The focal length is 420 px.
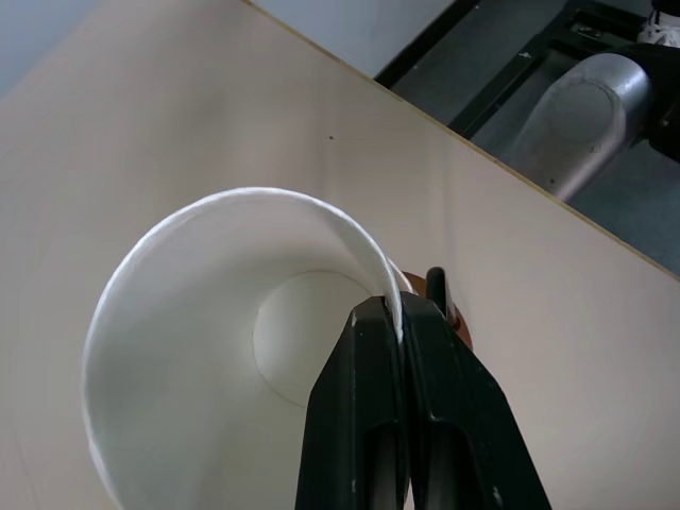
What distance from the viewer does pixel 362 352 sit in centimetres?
7.0

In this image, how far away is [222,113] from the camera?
1.130 ft

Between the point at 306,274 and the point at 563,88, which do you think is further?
the point at 563,88

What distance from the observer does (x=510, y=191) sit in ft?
0.872

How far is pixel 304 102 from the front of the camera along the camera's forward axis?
32.6 centimetres

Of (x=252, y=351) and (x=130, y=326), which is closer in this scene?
(x=130, y=326)

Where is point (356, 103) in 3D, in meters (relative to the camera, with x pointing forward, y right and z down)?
(0.315, 0.012, -0.116)

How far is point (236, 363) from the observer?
0.473ft

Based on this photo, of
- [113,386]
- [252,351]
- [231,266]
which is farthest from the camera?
[252,351]

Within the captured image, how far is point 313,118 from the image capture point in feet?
1.050

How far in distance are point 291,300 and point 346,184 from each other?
158 millimetres

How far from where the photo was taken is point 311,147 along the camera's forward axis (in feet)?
1.027

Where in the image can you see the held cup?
[214,350]

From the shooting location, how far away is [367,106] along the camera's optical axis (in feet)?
1.025

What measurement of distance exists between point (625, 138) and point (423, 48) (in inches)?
32.75

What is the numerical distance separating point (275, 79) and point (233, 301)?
258 millimetres

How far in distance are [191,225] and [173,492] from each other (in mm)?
60

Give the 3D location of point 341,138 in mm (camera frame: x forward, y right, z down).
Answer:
(309, 1, -88)
